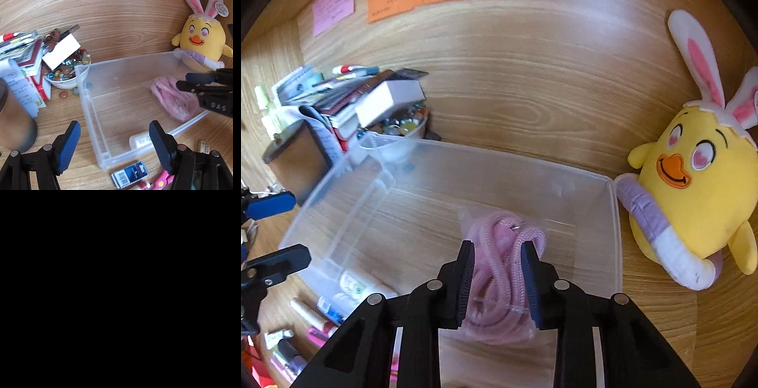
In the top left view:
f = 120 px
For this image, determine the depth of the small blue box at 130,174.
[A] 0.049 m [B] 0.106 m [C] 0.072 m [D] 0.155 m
D
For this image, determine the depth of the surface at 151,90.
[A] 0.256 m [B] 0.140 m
A
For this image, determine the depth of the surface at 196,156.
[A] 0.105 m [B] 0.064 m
B
